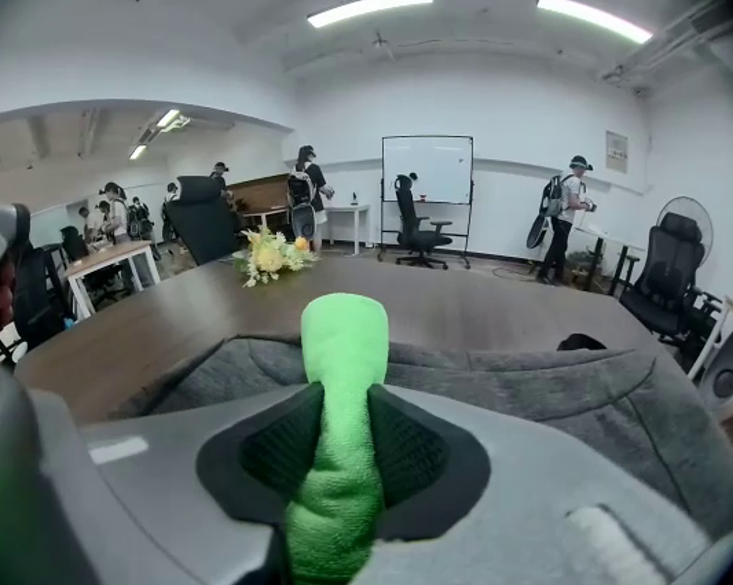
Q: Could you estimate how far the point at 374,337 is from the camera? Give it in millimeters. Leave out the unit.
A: 117
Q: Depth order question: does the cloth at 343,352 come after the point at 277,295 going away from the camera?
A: no
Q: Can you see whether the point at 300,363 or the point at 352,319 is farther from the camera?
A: point at 300,363
